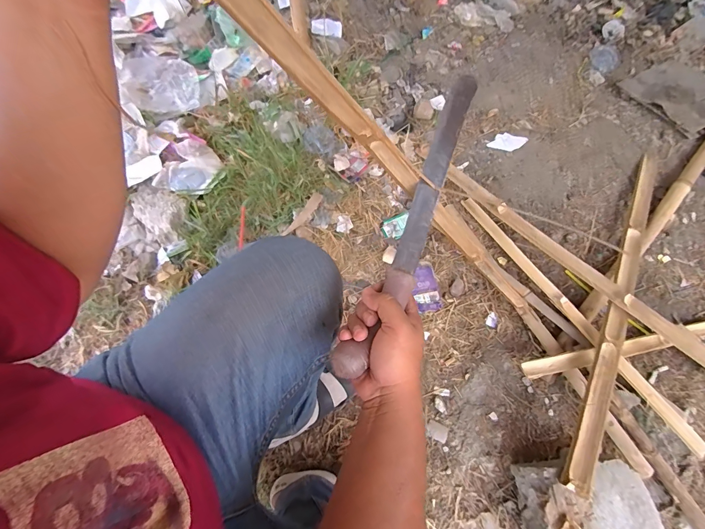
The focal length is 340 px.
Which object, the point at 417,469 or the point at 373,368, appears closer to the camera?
the point at 417,469

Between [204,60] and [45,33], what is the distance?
1.107 meters

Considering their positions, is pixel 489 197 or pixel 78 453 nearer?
pixel 78 453

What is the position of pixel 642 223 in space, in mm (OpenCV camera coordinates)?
(692, -97, 815)

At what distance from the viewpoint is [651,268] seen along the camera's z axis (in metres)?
0.816

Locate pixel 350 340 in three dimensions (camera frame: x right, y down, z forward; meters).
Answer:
(-0.002, 0.078, 0.347)

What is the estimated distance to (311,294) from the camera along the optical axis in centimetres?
40.6

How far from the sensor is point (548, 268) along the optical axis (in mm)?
833

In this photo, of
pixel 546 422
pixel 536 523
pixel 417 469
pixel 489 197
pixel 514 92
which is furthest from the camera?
pixel 514 92

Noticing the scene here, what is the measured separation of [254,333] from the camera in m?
0.386

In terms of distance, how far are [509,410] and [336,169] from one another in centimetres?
72.3

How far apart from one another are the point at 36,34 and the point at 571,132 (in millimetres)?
1135

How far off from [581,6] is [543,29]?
208mm

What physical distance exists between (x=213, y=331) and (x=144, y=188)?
735mm

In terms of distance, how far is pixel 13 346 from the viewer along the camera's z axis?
229 millimetres

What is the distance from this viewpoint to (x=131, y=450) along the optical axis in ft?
0.912

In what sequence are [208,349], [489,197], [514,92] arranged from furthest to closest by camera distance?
1. [514,92]
2. [489,197]
3. [208,349]

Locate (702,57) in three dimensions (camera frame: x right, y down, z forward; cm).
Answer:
(111.3, -65.6, 108.6)

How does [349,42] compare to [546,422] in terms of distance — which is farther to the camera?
[349,42]

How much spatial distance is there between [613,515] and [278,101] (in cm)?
119.2

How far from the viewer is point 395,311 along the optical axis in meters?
0.338

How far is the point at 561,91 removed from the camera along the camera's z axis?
40.40 inches

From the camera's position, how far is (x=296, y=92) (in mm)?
1047
